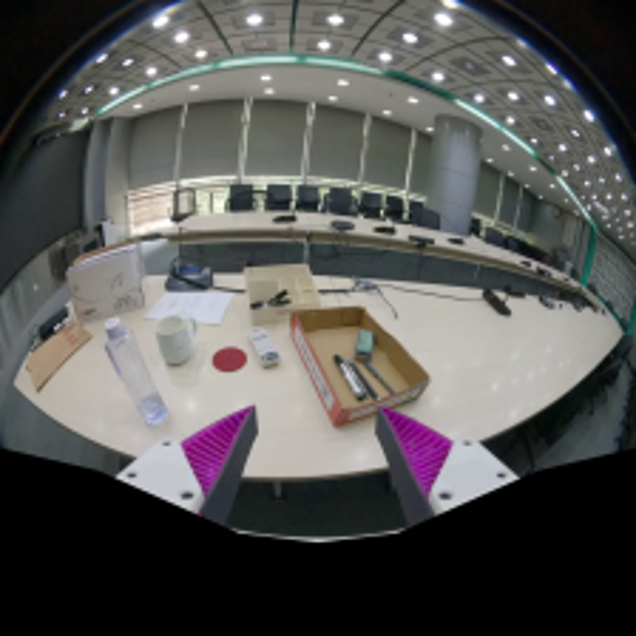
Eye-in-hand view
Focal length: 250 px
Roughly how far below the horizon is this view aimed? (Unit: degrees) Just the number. 32
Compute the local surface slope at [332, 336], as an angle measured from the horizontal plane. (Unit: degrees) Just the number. 2
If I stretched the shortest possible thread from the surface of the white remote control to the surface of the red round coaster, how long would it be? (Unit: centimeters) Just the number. 2.7
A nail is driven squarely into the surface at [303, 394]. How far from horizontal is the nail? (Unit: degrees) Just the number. 90
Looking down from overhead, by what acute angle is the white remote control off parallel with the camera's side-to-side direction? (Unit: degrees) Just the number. 64
